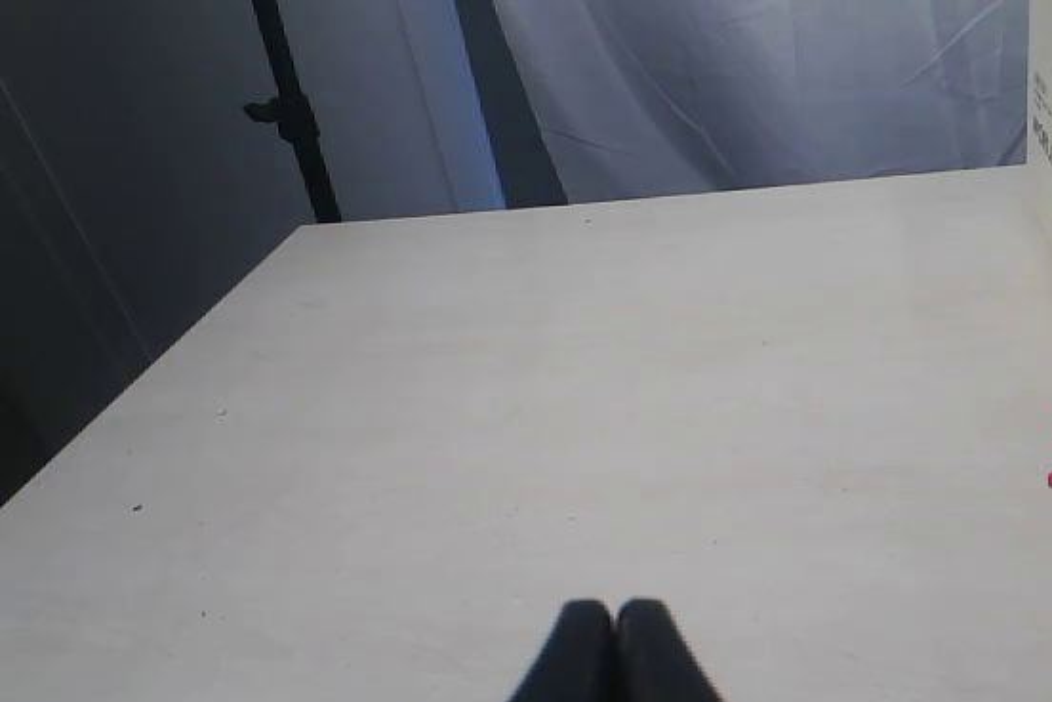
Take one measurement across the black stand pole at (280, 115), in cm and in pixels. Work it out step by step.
Actual span: about 4.2 cm
Edge pixels: (261, 122), (310, 106)
Apparent span = sqrt((310 - 261)^2 + (122 - 106)^2) = 52 px
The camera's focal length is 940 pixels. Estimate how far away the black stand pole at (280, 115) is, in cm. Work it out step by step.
Depth = focal length * actual span / apparent span = 940 * 4.2 / 52 = 75.9 cm
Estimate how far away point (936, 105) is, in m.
0.766
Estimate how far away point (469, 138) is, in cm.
107.8
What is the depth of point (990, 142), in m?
0.772
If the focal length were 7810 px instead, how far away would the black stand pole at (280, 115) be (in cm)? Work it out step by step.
Depth = focal length * actual span / apparent span = 7810 * 4.2 / 52 = 630.8 cm
